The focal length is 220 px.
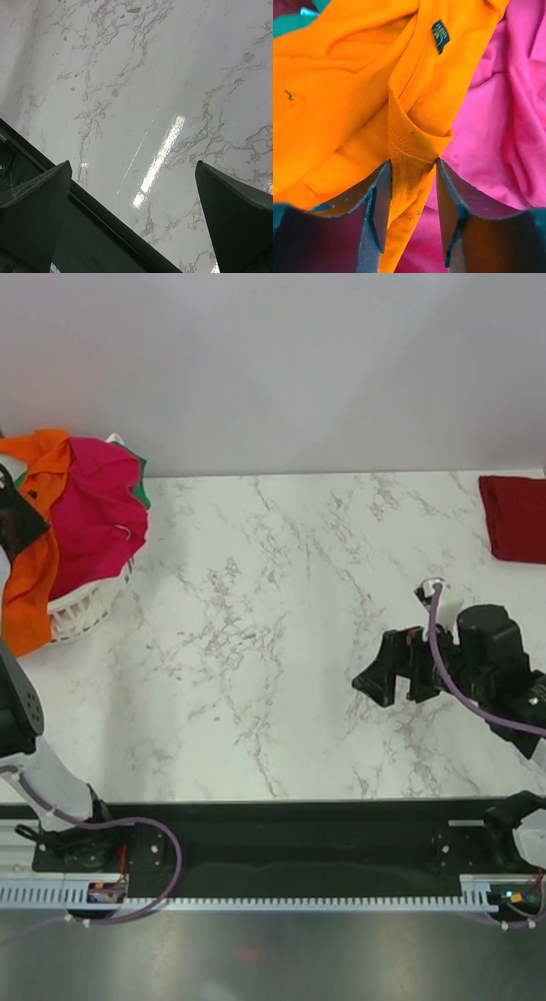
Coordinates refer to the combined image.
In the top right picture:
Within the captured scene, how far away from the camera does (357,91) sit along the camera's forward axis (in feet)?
0.51

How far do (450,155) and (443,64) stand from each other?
2.89 inches

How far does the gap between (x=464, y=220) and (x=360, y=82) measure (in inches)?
4.81

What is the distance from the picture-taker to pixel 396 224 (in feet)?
0.54

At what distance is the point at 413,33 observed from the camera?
0.16m

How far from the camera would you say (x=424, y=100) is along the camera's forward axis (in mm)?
152

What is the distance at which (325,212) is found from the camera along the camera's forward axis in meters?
0.07

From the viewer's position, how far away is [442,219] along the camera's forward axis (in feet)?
0.35

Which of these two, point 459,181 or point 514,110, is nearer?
point 459,181

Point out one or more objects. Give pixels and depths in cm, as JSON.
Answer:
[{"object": "orange t-shirt", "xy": [332, 96], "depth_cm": 15.6}, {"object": "magenta-pink t-shirt", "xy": [538, 114], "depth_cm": 20.1}]

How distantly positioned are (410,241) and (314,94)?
0.15 meters

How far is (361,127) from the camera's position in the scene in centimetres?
16.2

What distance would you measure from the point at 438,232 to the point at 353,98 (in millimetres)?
137

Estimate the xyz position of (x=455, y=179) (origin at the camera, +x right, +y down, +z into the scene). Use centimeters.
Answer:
(2.2, 2.0, 10.6)

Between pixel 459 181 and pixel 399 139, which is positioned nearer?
pixel 459 181

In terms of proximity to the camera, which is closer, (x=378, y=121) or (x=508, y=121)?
(x=378, y=121)

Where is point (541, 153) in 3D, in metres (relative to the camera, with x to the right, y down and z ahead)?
(0.115, 0.015, 0.191)

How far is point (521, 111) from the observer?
0.20 m
